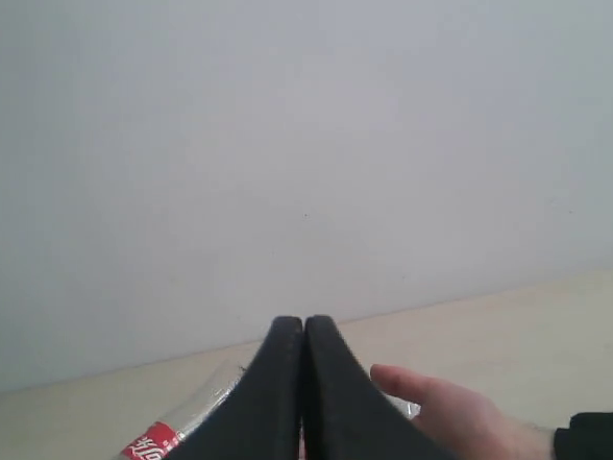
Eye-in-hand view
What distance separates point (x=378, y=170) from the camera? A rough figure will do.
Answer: It's about 0.63 metres away.
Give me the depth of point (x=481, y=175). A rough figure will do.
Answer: Depth: 0.61 metres.
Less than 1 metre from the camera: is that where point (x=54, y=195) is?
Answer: Yes
